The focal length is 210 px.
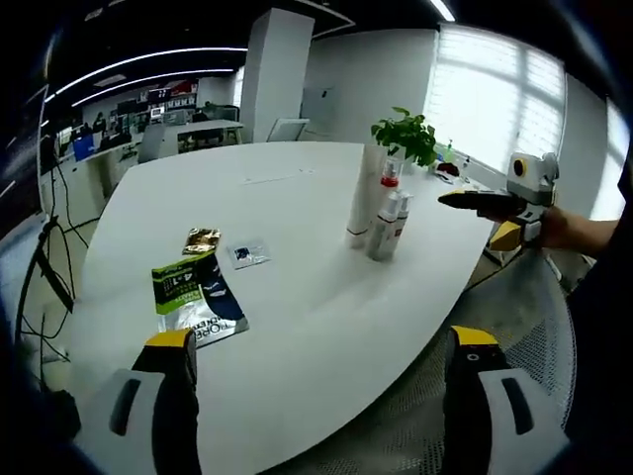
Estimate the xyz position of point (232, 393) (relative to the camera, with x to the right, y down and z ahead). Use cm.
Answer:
(-9.1, 16.1, 15.7)

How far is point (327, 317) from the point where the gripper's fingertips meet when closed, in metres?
0.147

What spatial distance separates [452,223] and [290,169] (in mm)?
592

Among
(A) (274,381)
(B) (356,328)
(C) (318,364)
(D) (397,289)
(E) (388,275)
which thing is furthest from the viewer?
(E) (388,275)

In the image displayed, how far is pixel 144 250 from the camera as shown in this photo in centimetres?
28.9

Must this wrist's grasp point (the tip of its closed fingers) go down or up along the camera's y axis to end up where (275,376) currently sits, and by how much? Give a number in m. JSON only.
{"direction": "down", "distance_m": 0.098}

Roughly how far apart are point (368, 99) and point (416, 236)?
2883 millimetres

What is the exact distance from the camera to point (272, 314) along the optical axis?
252mm

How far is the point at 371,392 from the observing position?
0.178 m

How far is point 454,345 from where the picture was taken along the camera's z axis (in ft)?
0.248

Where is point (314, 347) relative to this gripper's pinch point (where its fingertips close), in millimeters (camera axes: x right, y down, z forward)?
(-6, 79, 97)

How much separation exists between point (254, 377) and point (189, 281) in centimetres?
17.0

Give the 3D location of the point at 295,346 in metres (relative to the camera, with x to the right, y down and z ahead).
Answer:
(-0.030, 0.128, 0.219)

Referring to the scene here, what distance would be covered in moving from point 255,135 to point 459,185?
2.613m

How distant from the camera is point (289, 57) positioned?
214.0 cm

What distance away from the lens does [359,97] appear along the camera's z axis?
102.27 inches

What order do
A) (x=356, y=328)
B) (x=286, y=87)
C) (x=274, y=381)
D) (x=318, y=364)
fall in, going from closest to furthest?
(x=274, y=381), (x=318, y=364), (x=356, y=328), (x=286, y=87)

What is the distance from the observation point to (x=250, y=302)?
26.1 centimetres

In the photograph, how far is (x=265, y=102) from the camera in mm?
2405

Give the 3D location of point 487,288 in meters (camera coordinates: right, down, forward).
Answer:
(0.294, 0.091, 0.277)

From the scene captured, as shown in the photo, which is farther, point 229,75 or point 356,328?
point 229,75

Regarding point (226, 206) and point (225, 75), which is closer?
point (226, 206)

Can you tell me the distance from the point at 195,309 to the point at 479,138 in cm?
273.9

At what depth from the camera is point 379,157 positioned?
308 mm

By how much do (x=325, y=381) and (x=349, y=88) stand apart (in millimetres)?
3504

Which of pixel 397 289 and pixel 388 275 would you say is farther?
pixel 388 275

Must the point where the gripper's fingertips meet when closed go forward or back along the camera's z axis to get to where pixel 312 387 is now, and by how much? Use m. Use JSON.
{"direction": "forward", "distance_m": 0.055}
